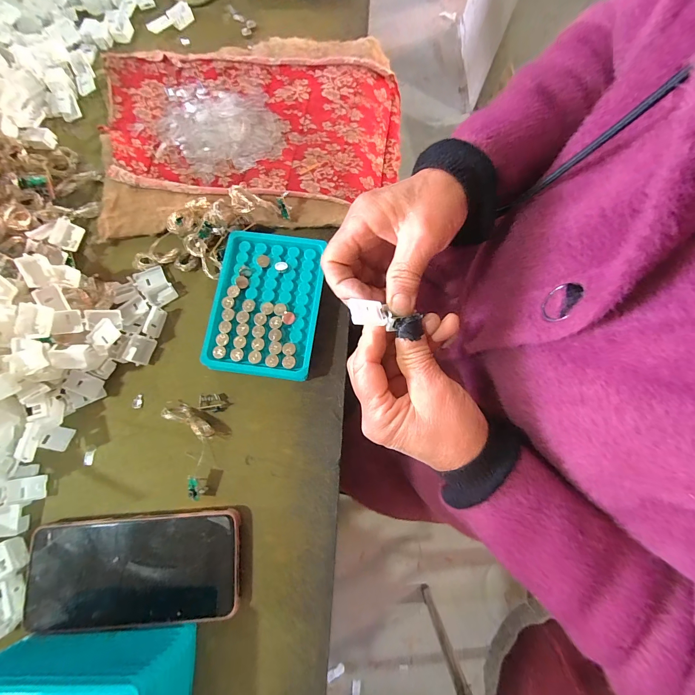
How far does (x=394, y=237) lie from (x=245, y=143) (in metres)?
0.23

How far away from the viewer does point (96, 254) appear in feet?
1.08

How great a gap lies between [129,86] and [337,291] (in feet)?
1.21

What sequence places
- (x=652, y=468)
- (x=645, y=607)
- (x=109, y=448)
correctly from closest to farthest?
(x=652, y=468), (x=645, y=607), (x=109, y=448)

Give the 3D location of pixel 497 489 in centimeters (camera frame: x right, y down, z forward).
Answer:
(9.5, 9.0, 20.3)

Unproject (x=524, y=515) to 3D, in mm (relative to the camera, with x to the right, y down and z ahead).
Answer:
(112, 106, 201)

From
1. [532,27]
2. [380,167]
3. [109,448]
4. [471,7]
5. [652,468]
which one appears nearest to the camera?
[652,468]

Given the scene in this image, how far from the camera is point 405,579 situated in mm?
877

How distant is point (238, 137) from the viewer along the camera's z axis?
341 millimetres

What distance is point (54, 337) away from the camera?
0.27m

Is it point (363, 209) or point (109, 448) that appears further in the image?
point (109, 448)

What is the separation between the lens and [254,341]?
10.99 inches

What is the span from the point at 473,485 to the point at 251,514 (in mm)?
184

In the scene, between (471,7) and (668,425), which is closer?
(668,425)

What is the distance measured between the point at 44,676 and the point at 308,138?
0.48 meters

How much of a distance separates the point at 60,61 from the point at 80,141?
0.10 meters

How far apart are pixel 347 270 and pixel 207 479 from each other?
8.37 inches

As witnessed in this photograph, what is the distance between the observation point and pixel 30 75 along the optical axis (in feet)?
1.15

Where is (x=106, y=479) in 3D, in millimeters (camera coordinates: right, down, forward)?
(-211, 116, 280)

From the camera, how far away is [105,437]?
0.29m

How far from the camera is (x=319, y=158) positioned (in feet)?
1.11

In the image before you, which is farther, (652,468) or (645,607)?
(645,607)

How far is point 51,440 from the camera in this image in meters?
0.28
